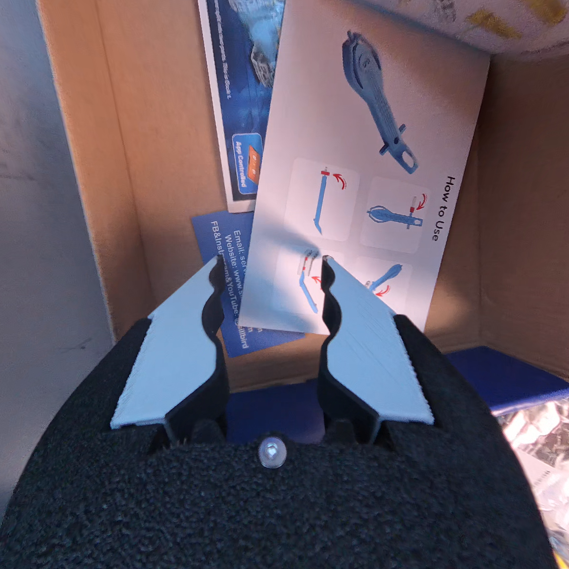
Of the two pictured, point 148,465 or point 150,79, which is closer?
point 148,465

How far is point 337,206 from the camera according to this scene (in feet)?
0.525

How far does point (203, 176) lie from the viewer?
145mm

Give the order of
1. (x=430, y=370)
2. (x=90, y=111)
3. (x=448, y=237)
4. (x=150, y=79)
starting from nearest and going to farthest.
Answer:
(x=430, y=370) → (x=90, y=111) → (x=150, y=79) → (x=448, y=237)

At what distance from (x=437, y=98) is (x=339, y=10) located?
74mm

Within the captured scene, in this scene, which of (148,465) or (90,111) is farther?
(90,111)

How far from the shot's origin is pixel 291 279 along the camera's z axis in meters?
0.162

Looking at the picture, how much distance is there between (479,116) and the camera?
0.173 meters

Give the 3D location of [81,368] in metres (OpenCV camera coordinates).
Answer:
(-0.119, 0.049, 0.147)

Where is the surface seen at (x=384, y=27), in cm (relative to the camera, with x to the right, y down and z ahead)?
(5.6, -14.4, 14.9)

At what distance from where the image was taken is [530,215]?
0.508ft

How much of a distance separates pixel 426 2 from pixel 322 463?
0.631 feet

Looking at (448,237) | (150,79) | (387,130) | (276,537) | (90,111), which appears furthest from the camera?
(448,237)

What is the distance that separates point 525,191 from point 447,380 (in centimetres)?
14.9

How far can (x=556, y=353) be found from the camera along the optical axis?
0.502ft

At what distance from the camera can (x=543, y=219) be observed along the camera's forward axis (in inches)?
5.87

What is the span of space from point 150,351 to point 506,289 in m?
0.208

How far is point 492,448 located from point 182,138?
0.573 ft

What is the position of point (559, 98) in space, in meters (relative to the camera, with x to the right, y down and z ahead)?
(0.137, -0.093, 0.136)

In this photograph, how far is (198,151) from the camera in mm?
143

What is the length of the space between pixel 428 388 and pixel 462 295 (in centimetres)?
14.9

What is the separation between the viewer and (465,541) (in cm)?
4.2

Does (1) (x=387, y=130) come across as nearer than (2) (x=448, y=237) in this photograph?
Yes
